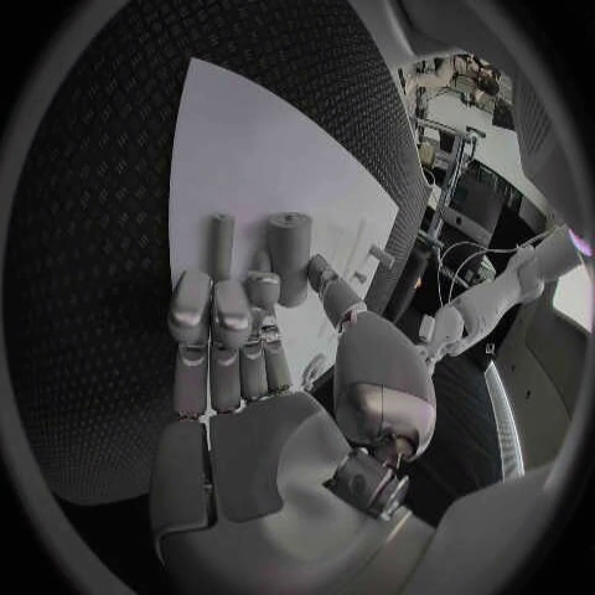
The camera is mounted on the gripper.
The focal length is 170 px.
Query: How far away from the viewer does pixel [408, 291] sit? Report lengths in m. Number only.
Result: 1.309
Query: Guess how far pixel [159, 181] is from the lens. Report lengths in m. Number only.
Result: 0.069
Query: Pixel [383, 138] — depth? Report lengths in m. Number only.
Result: 0.173
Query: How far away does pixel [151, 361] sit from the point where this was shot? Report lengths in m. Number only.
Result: 0.109
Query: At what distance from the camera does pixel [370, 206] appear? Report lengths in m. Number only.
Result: 0.213
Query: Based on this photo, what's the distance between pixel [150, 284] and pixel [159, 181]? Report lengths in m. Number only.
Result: 0.055
